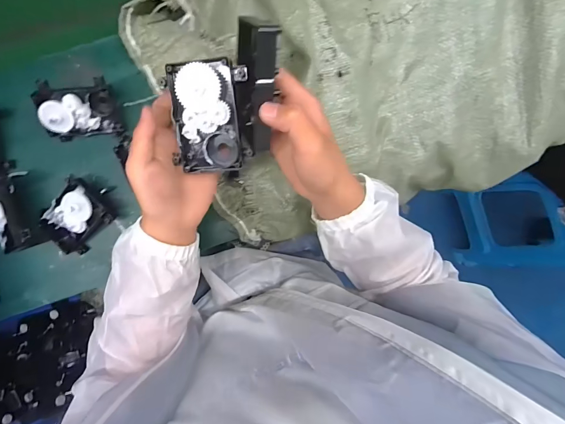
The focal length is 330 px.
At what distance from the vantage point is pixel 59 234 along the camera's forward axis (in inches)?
17.76

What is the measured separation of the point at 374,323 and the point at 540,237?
0.974 meters

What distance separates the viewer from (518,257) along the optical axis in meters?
1.101

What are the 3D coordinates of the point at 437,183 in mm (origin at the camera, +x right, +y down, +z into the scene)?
(216, -40, 477)

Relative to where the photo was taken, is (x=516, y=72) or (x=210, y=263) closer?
(x=516, y=72)

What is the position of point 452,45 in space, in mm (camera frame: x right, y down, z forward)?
(208, -204, 419)

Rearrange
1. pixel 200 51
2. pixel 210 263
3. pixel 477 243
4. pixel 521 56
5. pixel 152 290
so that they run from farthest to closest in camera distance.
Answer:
1. pixel 477 243
2. pixel 210 263
3. pixel 200 51
4. pixel 521 56
5. pixel 152 290

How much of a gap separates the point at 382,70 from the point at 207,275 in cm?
40.6

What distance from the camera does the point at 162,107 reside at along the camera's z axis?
0.334 meters

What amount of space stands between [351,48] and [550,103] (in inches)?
10.12

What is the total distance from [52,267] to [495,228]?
1260 mm

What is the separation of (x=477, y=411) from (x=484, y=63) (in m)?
0.392

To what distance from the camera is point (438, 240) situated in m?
1.280

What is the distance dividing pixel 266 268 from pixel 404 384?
0.341 m

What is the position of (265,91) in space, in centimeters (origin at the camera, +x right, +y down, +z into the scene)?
(-1.5, -9.9, 27.0)

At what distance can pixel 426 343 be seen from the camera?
10.62 inches

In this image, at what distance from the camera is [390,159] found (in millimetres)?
448

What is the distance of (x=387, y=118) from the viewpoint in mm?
446

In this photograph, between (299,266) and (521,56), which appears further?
(299,266)

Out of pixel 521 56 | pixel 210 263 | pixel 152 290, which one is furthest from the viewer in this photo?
pixel 210 263

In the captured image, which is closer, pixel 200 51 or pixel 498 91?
pixel 498 91

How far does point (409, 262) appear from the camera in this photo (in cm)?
39.3

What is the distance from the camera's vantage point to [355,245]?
1.160 feet
